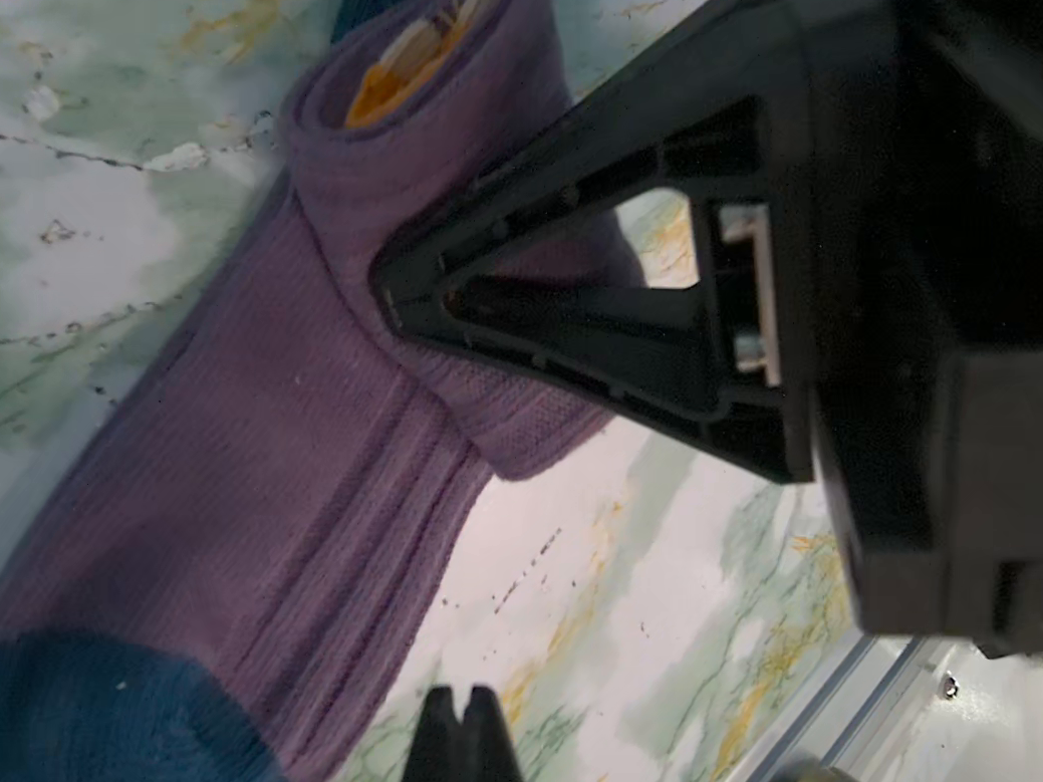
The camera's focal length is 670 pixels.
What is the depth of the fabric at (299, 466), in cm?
14.1
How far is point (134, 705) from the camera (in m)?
0.120
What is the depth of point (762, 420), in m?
0.107
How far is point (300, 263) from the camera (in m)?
0.132
